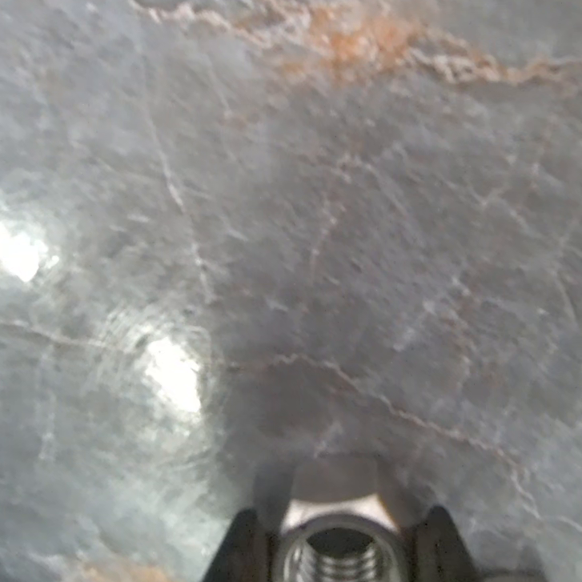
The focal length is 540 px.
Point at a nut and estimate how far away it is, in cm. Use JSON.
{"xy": [342, 549], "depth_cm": 9.4}
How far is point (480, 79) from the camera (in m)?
0.08
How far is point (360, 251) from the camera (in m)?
0.08
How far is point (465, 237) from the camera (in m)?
0.08
